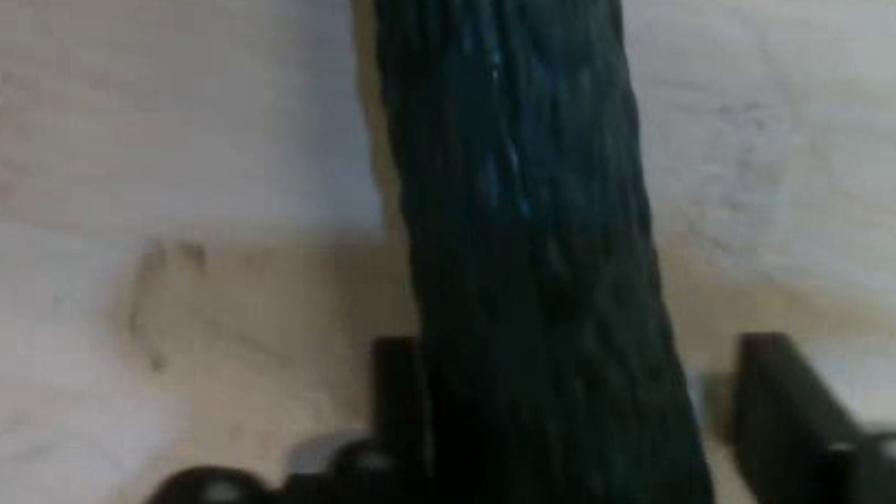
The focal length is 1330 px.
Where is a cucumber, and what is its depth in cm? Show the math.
Position in the image: (566, 425)
Opposite edges: (396, 157), (636, 114)
Apparent span = √((636 - 396)² + (157 - 114)²) = 244 px
Real span ≈ 3.5 cm
Distance = focal length · real span / apparent span = 1330 · 3.5 / 244 = 19.1 cm
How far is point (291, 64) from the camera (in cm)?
22.3
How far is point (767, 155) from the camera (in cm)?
21.4
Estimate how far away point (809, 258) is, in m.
0.21
